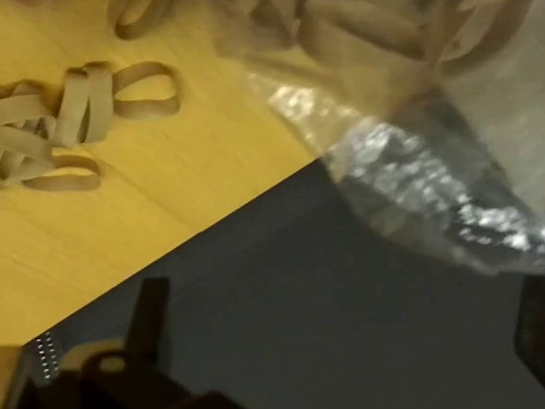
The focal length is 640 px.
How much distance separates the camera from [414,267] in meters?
0.510

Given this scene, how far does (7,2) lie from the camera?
300 mm

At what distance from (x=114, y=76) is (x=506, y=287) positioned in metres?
0.317

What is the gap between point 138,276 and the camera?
1.766 ft

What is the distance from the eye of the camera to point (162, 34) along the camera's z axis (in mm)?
352

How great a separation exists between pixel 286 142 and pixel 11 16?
0.219 meters

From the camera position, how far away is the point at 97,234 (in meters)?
0.467

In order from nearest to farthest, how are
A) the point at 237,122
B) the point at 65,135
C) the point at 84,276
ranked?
the point at 65,135 < the point at 237,122 < the point at 84,276

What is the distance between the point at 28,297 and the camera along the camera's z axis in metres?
0.496

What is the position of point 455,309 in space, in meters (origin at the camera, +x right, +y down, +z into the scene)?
(0.136, 0.079, 0.486)

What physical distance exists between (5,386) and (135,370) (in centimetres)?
2.2

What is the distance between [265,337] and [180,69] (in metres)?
0.245

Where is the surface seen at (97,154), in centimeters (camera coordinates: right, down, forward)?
(-11.1, -3.2, 40.3)

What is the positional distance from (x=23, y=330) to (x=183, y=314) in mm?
137

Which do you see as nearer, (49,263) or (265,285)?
(49,263)

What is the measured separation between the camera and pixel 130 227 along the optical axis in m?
0.478

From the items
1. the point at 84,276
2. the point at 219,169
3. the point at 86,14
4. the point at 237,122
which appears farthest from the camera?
the point at 84,276

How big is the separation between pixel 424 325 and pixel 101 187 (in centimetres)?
26.0

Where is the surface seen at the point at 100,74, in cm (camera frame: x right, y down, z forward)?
(-9.3, -7.0, 34.3)

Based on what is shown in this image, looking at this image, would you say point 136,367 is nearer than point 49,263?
Yes

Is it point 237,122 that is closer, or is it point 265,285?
point 237,122

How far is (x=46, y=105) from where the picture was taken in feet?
1.167

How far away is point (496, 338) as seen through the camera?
47.1 cm
